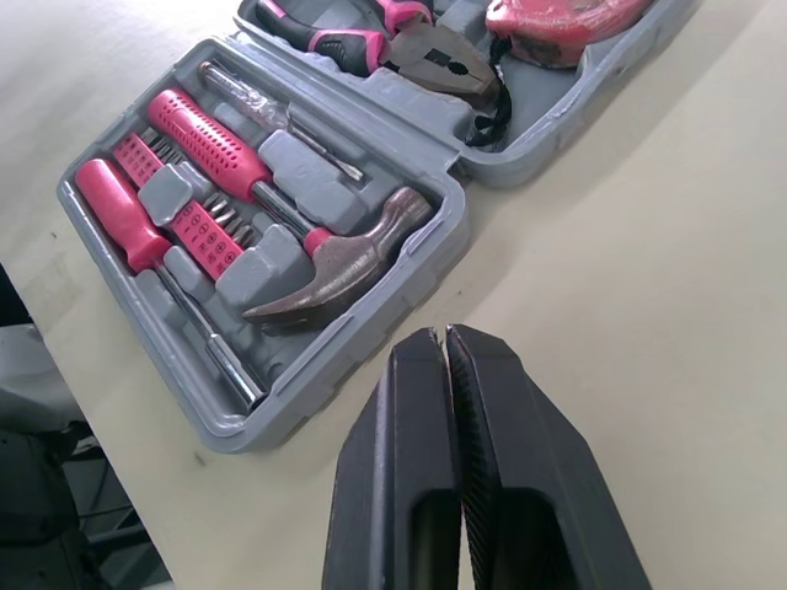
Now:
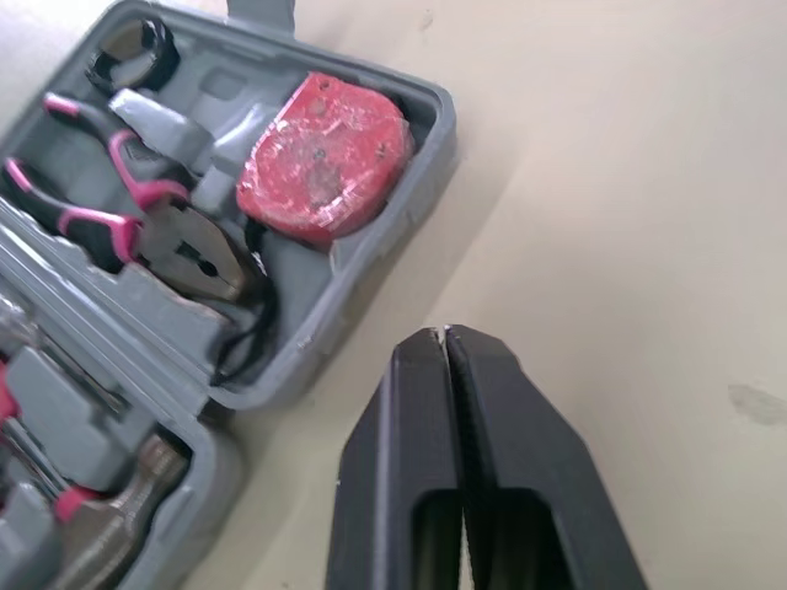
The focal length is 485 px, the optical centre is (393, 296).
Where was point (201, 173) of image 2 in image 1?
[445, 6]
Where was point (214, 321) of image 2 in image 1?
[464, 105]
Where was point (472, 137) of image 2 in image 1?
out of view
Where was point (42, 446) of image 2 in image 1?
[291, 199]
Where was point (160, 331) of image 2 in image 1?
[409, 114]
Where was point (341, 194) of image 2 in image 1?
[604, 1]
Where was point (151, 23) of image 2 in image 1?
out of view
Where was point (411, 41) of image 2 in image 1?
out of view
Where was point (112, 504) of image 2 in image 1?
[361, 236]
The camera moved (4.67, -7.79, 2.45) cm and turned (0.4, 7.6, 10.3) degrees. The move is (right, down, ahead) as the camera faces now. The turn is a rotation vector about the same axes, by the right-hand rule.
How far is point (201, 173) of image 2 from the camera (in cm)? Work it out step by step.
Same point in image 1: (445, 6)
Lens distortion: small
With the camera's turn undone = (445, 6) rotated by (-0.4, -7.6, -10.3) degrees = (329, 11)
Shift in y = 11 - 173 = -162 px
Pixels from centre = 11 - 296 = -285 px
Depth = (focal length · move down - pixels from centre · move ahead) / shift = (485 · (-7.79) - (-285) · 2.45) / (-162) = (-3778.15 - (-698.25)) / (-162) = -3079.9 / (-162) = 19.0 cm
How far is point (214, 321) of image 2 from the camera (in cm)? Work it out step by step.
Same point in image 1: (464, 105)
Lens distortion: small
With the camera's turn undone = (464, 105) rotated by (-0.4, -7.6, -10.3) degrees = (365, 106)
Shift in y = 106 - 321 = -215 px
Pixels from centre = 106 - 296 = -190 px
Depth = (focal length · move down - pixels from centre · move ahead) / shift = (485 · (-7.79) - (-190) · 2.45) / (-215) = (-3778.15 - (-465.5)) / (-215) = -3312.65 / (-215) = 15.4 cm
